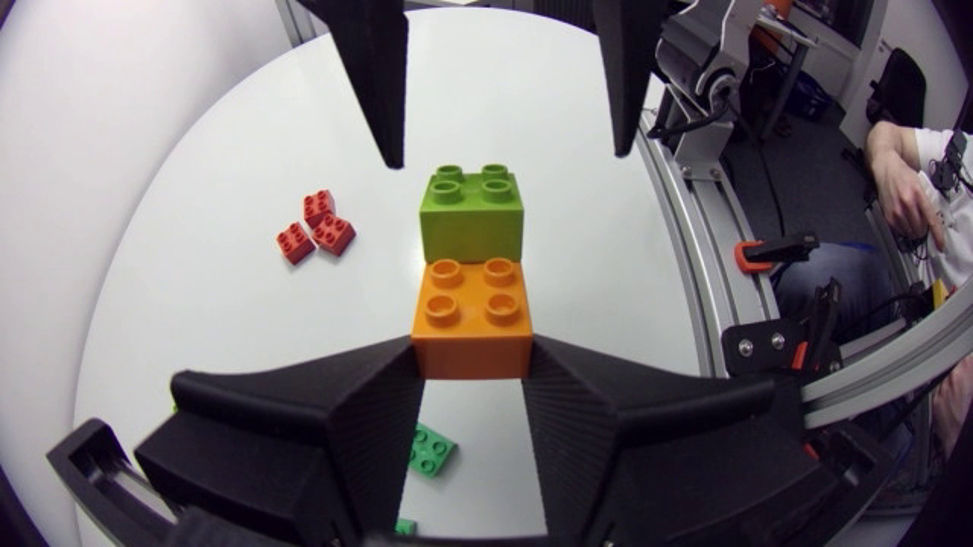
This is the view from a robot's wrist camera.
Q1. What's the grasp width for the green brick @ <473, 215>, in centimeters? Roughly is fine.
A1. 3

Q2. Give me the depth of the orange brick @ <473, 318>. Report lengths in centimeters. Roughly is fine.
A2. 9

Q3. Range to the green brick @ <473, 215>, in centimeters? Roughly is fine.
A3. 10

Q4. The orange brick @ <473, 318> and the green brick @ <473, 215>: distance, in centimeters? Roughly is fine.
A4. 3

